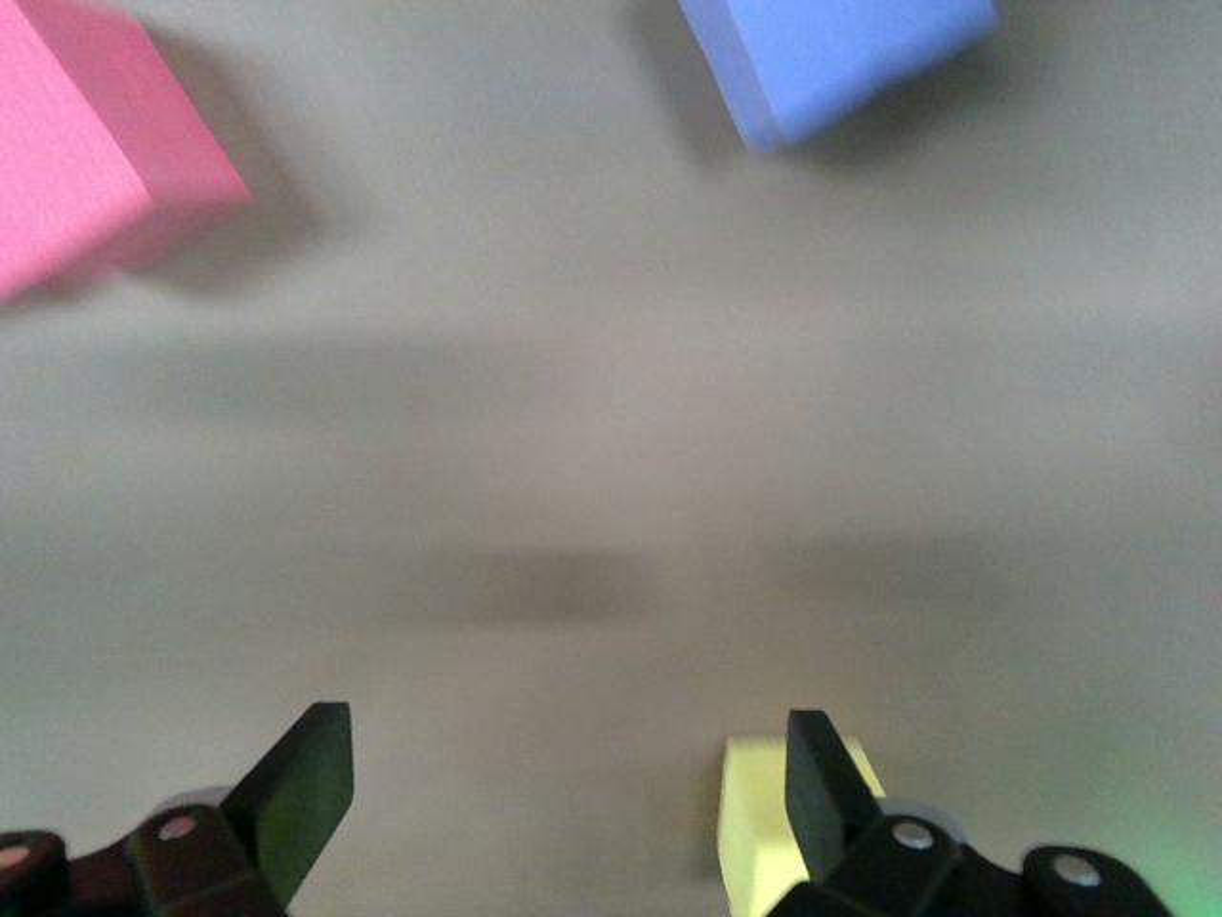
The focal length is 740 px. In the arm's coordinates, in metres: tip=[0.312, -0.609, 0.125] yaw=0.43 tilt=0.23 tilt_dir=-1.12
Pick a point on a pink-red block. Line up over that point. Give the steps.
Pink-red block: pixel (96, 153)
Where the gripper would land: (587, 517)
Offset right in the image ≈ -0.123 m
Offset up in the image ≈ 0.131 m
Image right, in the arm's axes = (cos(yaw), sin(yaw)) = (cos(0.43), sin(0.43)) = (0.909, 0.417)
Image up, in the arm's axes = (-sin(yaw), cos(yaw)) = (-0.417, 0.909)
Move = offset right × image right + offset up × image up = -0.123 × (0.909, 0.417) + 0.131 × (-0.417, 0.909) = (-0.166, 0.068) m
New position = tip + move = (0.312, -0.609) + (-0.166, 0.068) = (0.146, -0.541) m
Length of the move = √((-0.166)² + 0.068²) = 0.179 m
Lined up to begin with (within 0.02 m)? 0.179 ≥ 0.02, so no
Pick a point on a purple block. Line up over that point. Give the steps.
Purple block: pixel (841, 60)
Where the gripper would land: (587, 517)
Offset right in the image ≈ 0.070 m
Offset up in the image ≈ 0.148 m
Image right, in the arm's axes = (cos(yaw), sin(yaw)) = (cos(0.43), sin(0.43)) = (0.909, 0.417)
Image up, in the arm's axes = (-sin(yaw), cos(yaw)) = (-0.417, 0.909)
Move = offset right × image right + offset up × image up = 0.070 × (0.909, 0.417) + 0.148 × (-0.417, 0.909) = (0.002, 0.164) m
New position = tip + move = (0.312, -0.609) + (0.002, 0.164) = (0.314, -0.445) m
Length of the move = √(0.002² + 0.164²) = 0.164 m
Lined up to begin with (within 0.02 m)? 0.164 ≥ 0.02, so no
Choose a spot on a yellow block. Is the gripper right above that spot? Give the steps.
Yellow block: pixel (755, 822)
Where the gripper would land: (587, 517)
Offset right in the image ≈ 0.062 m
Offset up in the image ≈ -0.110 m
Image right, in the arm's axes = (cos(yaw), sin(yaw)) = (cos(0.43), sin(0.43)) = (0.909, 0.417)
Image up, in the arm's axes = (-sin(yaw), cos(yaw)) = (-0.417, 0.909)
Move = offset right × image right + offset up × image up = 0.062 × (0.909, 0.417) + (-0.110) × (-0.417, 0.909) = (0.102, -0.074) m
New position = tip + move = (0.312, -0.609) + (0.102, -0.074) = (0.414, -0.683) m
Length of the move = √(0.102² + (-0.074)²) = 0.126 m
Lined up (within 0.02 m)? 0.126 ≥ 0.02, so no
